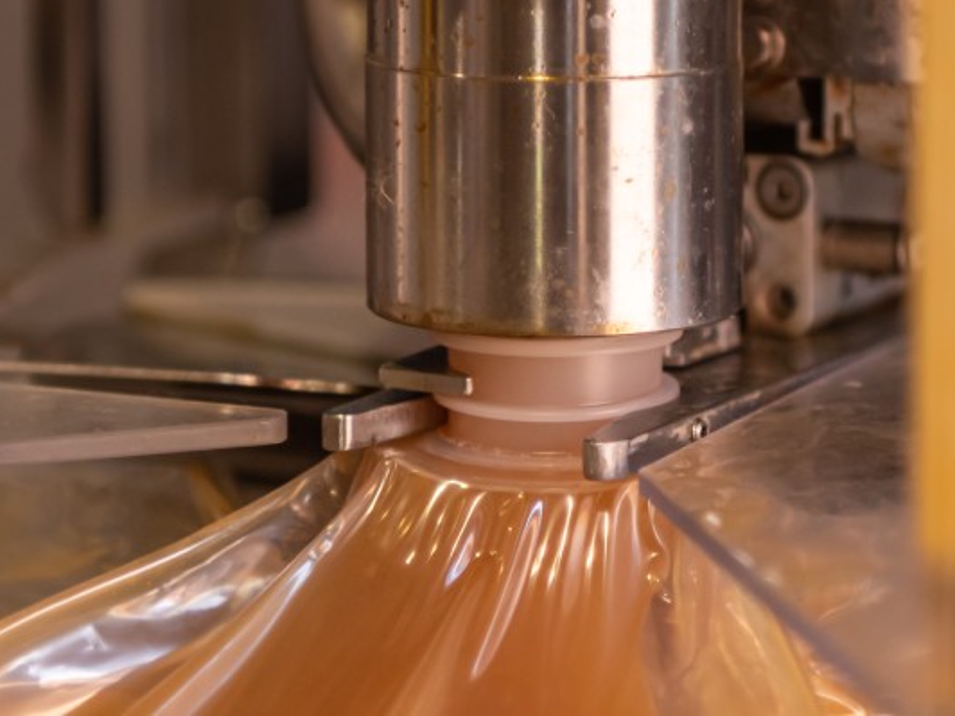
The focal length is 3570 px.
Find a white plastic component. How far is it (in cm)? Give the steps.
Location: (550, 386)
Edge pixels: (435, 397), (677, 381)
Apparent size = sqrt((677 - 435)^2 + (397 - 381)^2) = 243 px
Real size: about 4.0 cm
Distance from the camera = focal length * real size / apparent size = 3570 * 4.0 / 243 = 58.8 cm
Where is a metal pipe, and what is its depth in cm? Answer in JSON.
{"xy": [555, 117], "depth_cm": 56.7}
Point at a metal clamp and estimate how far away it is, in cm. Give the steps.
Location: (394, 402)
Edge pixels: (320, 444), (456, 370)
Apparent size = sqrt((456 - 320)^2 + (444 - 370)^2) = 155 px
Real size: about 2.6 cm
Distance from the camera = focal length * real size / apparent size = 3570 * 2.6 / 155 = 59.9 cm
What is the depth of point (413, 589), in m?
0.57
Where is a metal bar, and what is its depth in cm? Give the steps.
Location: (727, 393)
Edge pixels: (582, 463), (894, 313)
Apparent size = sqrt((894 - 582)^2 + (463 - 313)^2) = 346 px
Real size: about 5.9 cm
Distance from the camera = focal length * real size / apparent size = 3570 * 5.9 / 346 = 60.9 cm
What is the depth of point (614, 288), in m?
0.57
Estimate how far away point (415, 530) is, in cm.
58.4
